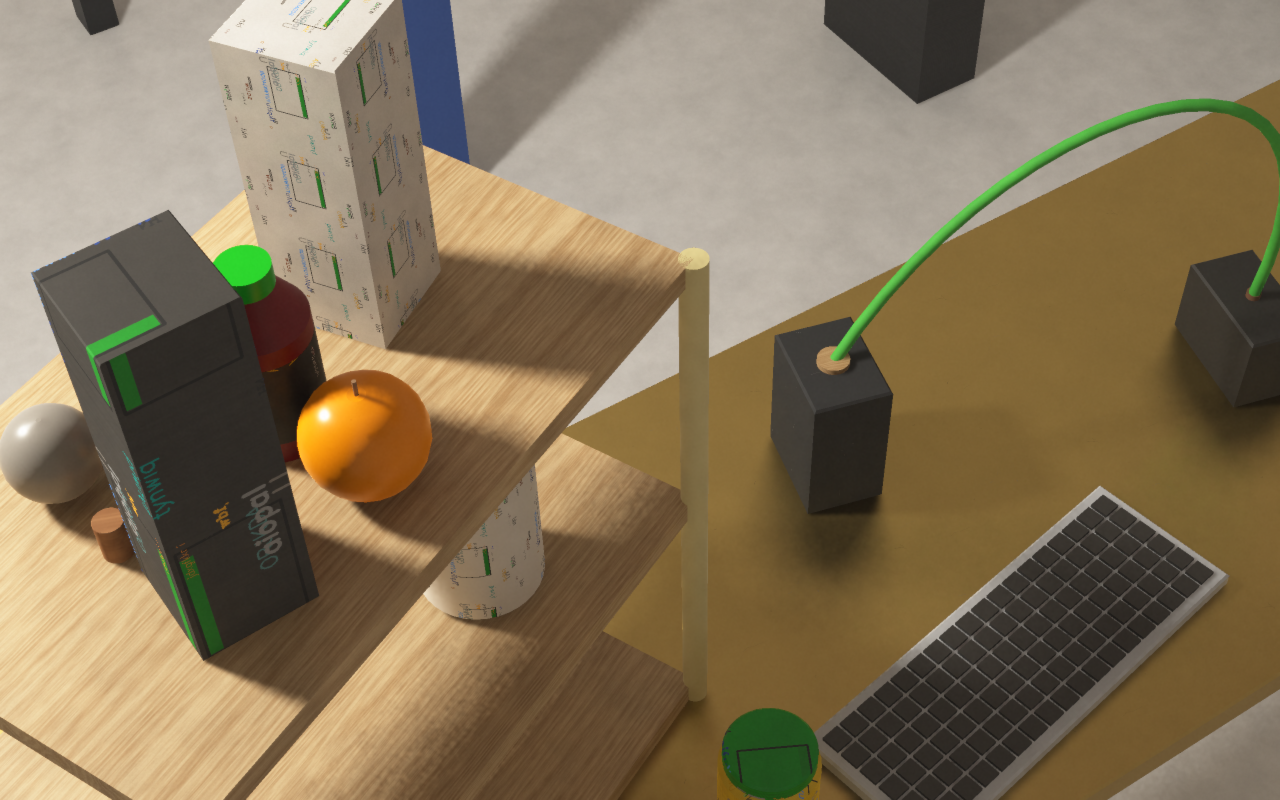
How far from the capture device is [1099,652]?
145.5 centimetres

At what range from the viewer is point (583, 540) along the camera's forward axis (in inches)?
49.46

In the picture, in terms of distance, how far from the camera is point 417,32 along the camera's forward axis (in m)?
2.726

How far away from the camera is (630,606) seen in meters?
1.516

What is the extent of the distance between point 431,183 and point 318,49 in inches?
9.28

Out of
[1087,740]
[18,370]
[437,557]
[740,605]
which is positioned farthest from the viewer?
[18,370]

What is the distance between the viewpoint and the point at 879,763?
4.575 ft

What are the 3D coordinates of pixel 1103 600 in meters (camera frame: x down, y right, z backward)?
(0.159, 0.369, -1.488)

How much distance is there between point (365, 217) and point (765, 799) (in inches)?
21.02

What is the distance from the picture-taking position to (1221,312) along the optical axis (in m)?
1.619

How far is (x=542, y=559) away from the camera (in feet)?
4.006

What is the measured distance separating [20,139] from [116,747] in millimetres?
2416

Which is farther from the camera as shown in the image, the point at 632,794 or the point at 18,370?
the point at 18,370

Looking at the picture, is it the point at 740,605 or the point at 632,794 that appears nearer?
the point at 632,794

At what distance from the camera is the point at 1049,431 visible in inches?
64.12

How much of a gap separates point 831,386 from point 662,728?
30.2 cm

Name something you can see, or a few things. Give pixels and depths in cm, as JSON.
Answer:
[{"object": "box", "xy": [332, 156], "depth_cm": 96.5}, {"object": "cylinder", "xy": [112, 535], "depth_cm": 95.3}]

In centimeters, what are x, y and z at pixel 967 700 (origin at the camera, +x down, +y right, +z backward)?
(23.0, 25.0, -142.9)
